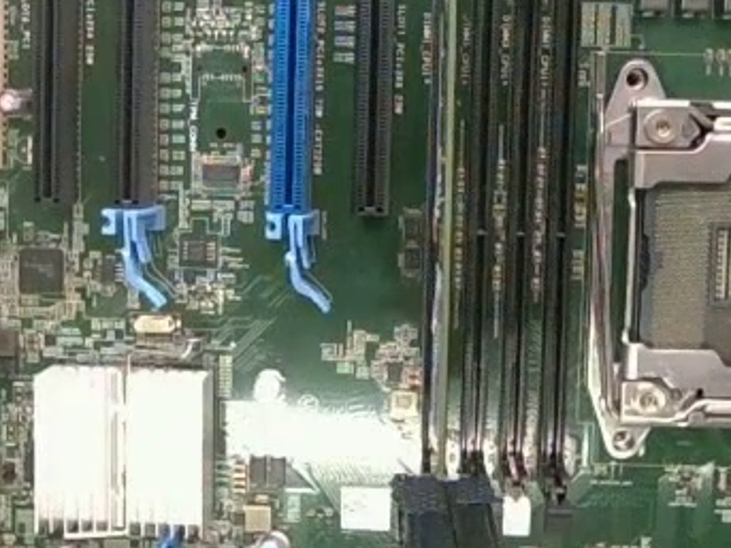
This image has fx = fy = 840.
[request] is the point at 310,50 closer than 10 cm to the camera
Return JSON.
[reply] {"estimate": false}
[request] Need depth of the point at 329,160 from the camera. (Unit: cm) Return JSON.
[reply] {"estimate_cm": 22}
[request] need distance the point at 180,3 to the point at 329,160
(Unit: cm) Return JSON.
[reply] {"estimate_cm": 6}
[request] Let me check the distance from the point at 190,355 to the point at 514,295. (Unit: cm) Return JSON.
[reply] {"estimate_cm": 9}
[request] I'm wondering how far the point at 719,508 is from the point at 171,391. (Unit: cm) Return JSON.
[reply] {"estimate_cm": 15}
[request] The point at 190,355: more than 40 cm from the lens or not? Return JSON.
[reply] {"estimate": false}
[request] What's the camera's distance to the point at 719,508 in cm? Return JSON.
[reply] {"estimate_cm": 22}
